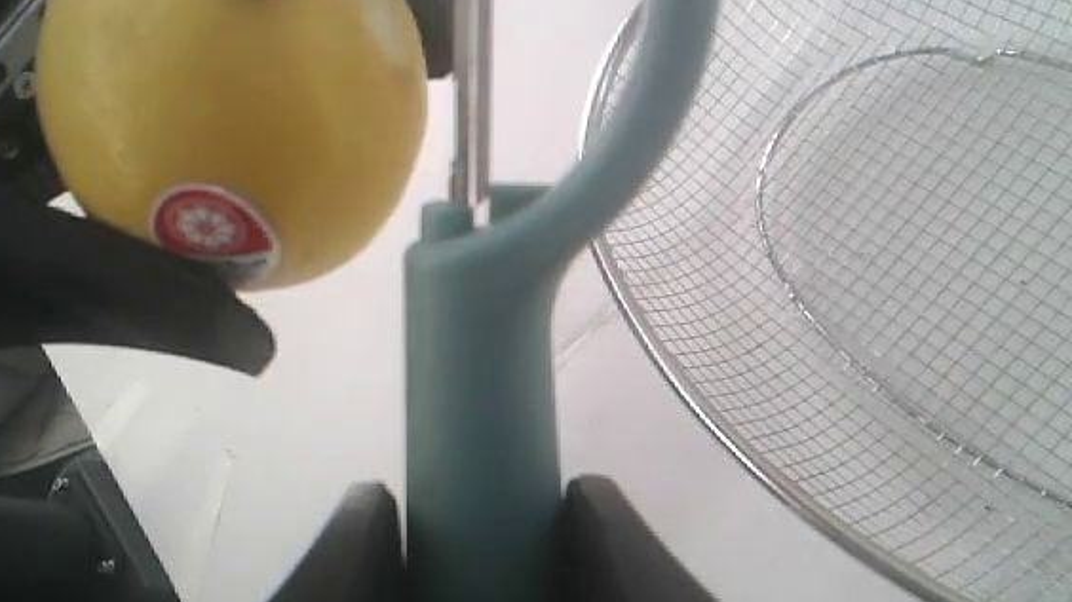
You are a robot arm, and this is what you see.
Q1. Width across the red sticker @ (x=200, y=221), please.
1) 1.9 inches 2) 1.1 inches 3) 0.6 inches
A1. 3

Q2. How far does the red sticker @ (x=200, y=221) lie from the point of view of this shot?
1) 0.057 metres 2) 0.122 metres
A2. 2

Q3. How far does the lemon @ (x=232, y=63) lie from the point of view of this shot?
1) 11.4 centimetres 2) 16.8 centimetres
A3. 1

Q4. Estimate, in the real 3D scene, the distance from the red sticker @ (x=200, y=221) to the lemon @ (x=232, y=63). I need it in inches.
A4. 0.8 inches

